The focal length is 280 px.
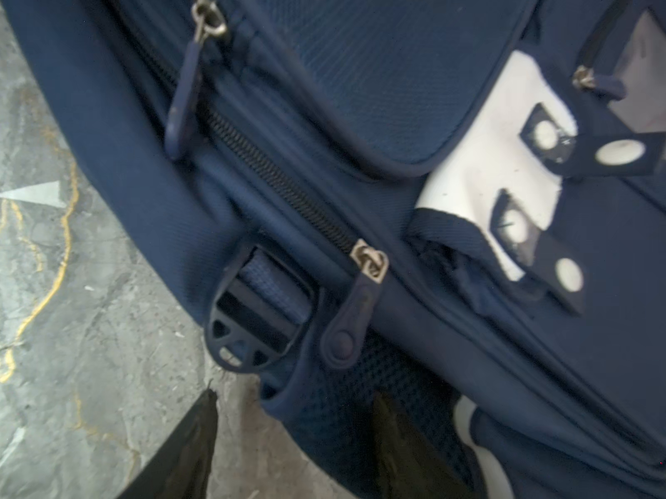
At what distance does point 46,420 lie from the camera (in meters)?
0.088

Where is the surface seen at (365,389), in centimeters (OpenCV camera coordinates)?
(1.0, 4.5, 10.0)

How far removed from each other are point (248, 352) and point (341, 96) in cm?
8.2

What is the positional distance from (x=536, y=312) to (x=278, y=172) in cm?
12.1

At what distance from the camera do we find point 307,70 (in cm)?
8.4

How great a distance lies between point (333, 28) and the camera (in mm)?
93

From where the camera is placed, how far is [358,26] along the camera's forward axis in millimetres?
99

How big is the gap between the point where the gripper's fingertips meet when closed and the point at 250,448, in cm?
4.8

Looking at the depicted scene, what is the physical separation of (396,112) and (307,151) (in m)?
0.037

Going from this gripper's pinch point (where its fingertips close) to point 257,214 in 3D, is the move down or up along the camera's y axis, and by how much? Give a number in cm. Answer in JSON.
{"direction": "up", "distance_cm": 5.9}

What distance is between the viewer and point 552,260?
0.140 meters

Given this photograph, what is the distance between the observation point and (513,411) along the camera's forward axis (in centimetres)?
12.0

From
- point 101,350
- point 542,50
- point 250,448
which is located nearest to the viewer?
point 101,350

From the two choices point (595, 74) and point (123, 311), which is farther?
point (595, 74)

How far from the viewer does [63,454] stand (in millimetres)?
90

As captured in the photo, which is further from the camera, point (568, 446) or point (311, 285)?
point (568, 446)

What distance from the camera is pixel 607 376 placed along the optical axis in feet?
0.475

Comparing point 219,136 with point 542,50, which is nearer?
point 219,136

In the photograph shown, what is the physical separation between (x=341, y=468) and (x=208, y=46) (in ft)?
0.424

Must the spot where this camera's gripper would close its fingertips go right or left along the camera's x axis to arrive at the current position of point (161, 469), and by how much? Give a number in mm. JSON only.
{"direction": "left", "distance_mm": 24}

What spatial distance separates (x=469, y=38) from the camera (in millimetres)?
130

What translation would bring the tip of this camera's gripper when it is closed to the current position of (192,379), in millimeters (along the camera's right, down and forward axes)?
(-45, 3, 18)

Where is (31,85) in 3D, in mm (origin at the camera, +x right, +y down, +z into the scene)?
(-116, -60, 91)

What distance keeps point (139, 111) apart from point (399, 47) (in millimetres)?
95

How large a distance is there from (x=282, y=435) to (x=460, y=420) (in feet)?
0.247

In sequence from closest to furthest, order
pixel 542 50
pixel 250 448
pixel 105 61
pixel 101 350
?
1. pixel 105 61
2. pixel 101 350
3. pixel 250 448
4. pixel 542 50

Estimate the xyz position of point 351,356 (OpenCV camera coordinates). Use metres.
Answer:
(0.005, 0.032, 0.092)
